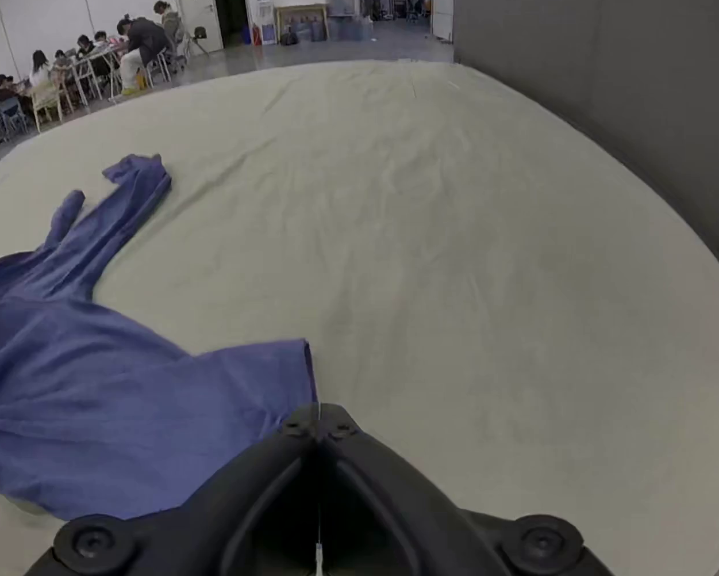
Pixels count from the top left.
<question>the point at [472, 498] or the point at [58, 335] nearer to camera
Return JSON.</question>
<answer>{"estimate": "point at [472, 498]"}</answer>
<question>how much further back is the point at [172, 117] compared to the point at [110, 403]
(in millimeters) A rough figure will do. Return JSON.</question>
<answer>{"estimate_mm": 448}</answer>
<question>What's the camera's distance to the point at [90, 424]? (in millimeters) A rough figure will do. Return JSON.</question>
<answer>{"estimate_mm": 187}</answer>
<question>Distance from the point at [58, 335] to the point at [408, 296]? (in millimeters) A rough figure will do. Return JSON.</question>
<answer>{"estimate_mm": 353}</answer>
<question>How far does the point at [290, 328] sit from the point at [110, 403]? (in millimeters) A rough figure will do. Return JSON.</question>
<answer>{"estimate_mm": 168}</answer>
<question>what is distance of the point at [408, 296] to the camera
(in millimeters) A rough figure will do. Return JSON.</question>
<answer>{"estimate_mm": 290}</answer>
<question>Along the viewing direction, how far away is the point at [290, 328]? (in millimeters) A rough figure will do. Return JSON.</question>
<answer>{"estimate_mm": 265}</answer>
